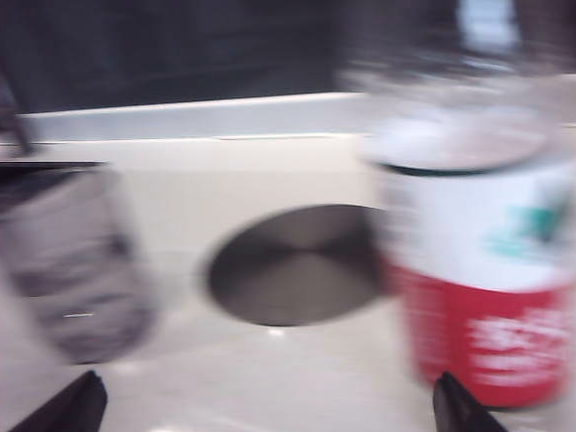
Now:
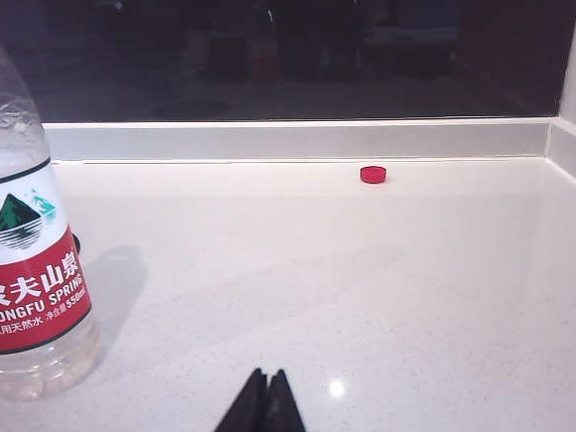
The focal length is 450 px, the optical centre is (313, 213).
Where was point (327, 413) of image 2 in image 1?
out of view
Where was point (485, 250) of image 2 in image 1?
out of view
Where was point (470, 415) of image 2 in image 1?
out of view
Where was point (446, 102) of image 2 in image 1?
out of view
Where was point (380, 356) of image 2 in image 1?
out of view
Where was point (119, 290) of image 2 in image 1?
hidden
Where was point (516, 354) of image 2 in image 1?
out of view
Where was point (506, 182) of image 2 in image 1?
out of view
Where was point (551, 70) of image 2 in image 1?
out of view
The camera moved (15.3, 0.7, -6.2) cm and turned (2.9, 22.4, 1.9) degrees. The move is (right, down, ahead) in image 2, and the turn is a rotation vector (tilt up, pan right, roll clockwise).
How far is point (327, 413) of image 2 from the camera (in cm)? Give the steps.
Match in image 1: out of view, so can't triangulate
Estimated depth ~ 24.1 cm
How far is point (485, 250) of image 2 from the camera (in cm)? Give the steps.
Match in image 1: out of view, so can't triangulate
Estimated depth ~ 40.0 cm
